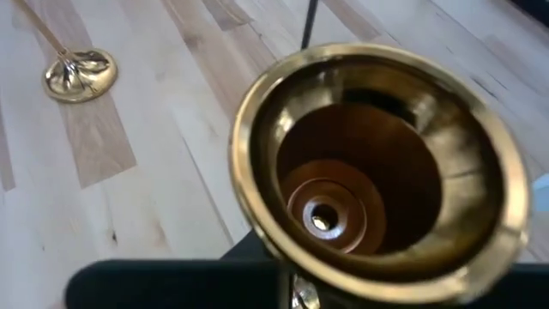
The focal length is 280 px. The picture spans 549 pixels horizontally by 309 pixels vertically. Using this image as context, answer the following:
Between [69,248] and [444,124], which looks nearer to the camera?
[444,124]

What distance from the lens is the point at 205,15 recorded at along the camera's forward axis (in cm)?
32.0

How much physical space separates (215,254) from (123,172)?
0.106m

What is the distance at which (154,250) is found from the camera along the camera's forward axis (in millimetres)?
209

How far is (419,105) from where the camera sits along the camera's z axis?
8.9 cm

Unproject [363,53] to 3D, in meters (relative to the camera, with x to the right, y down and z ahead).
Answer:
(0.027, -0.031, 0.086)

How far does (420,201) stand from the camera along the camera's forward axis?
0.086 metres

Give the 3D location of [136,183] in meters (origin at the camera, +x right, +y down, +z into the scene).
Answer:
(-0.115, 0.024, 0.231)

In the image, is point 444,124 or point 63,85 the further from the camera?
point 63,85

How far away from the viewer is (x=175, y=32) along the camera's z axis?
307 mm

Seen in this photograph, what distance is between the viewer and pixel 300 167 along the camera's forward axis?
0.350 feet

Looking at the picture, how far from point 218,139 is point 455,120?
0.199 metres

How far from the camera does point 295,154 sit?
101 mm

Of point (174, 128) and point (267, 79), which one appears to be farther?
point (174, 128)

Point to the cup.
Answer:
(296, 293)

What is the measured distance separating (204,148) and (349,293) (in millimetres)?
215

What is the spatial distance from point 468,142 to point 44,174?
0.290m

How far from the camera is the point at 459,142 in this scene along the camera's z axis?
0.262 ft
